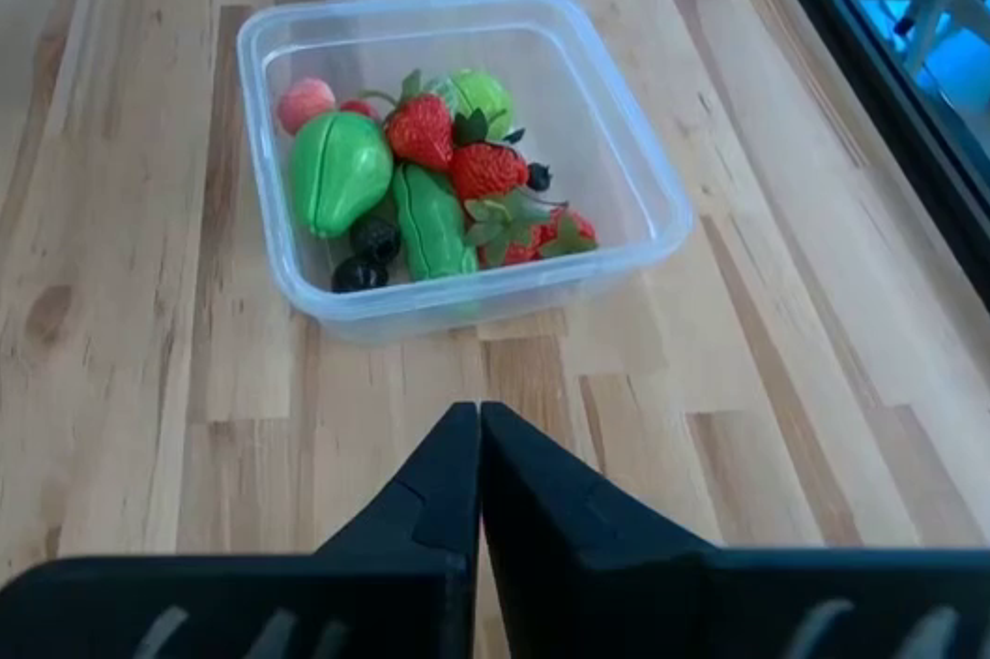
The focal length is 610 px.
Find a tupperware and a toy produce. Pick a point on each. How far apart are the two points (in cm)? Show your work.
Tupperware: at (517, 32), depth ≈ 32.2 cm
Toy produce: at (343, 163), depth ≈ 28.0 cm
Difference across the image ≈ 11.9 cm
Depth difference = 32.2 - 28.0 = 4.2 cm
Total distance = √(difference across the image² + depth difference²) = √(11.9² + 4.2²) = 12.6 cm
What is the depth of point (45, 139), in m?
0.324
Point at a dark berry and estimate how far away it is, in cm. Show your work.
Location: (360, 274)
Edge pixels: (333, 277), (385, 269)
Apparent size = √((385 - 333)² + (277 - 269)²) = 53 px
Physical size ≈ 2.5 cm
Depth = focal length · physical size / apparent size = 610 · 2.5 / 53 = 28.8 cm
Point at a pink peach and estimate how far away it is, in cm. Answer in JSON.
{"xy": [309, 98], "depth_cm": 29.9}
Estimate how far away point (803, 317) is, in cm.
31.4
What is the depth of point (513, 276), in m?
0.239
